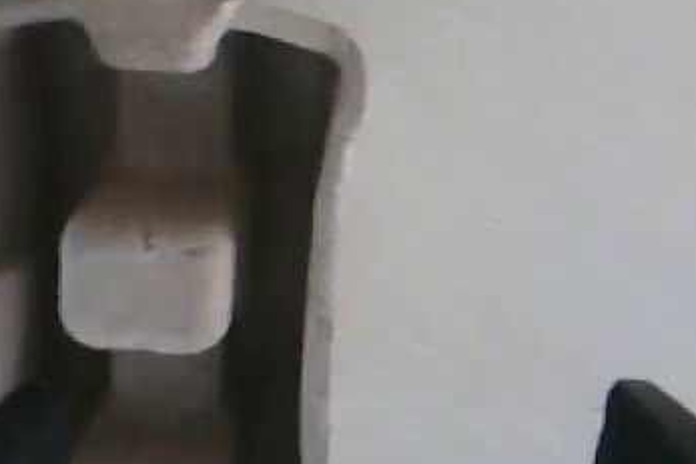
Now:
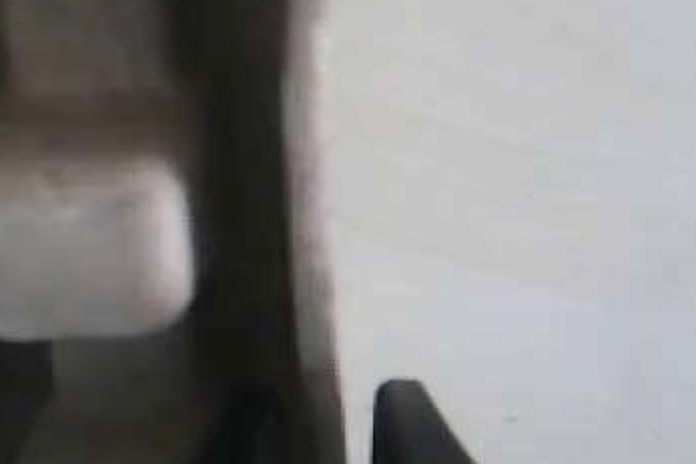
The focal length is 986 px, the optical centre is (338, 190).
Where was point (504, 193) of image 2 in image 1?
out of view
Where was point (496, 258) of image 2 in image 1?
out of view
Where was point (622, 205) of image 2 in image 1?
out of view
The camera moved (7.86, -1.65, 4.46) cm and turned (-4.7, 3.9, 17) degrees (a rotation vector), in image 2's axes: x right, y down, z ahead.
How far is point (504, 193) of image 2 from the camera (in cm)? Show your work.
Match in image 1: out of view, so can't triangulate
Depth by eye ≈ 16.2 cm
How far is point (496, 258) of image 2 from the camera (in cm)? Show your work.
Match in image 1: out of view, so can't triangulate
Depth by eye ≈ 16.6 cm
